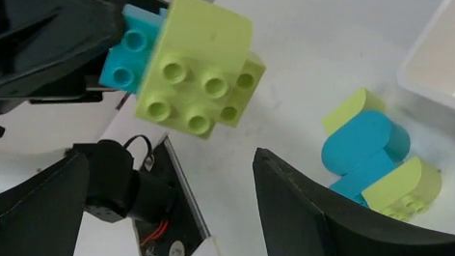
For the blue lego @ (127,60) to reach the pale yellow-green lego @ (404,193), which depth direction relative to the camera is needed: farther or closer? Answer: farther
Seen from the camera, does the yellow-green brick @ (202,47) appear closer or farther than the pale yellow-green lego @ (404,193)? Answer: closer
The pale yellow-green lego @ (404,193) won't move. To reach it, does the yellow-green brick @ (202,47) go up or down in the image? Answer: down
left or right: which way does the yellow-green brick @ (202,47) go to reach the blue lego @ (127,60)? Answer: left
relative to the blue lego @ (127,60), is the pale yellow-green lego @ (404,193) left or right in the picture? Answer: right
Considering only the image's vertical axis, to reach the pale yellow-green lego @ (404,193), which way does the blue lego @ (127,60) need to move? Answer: down
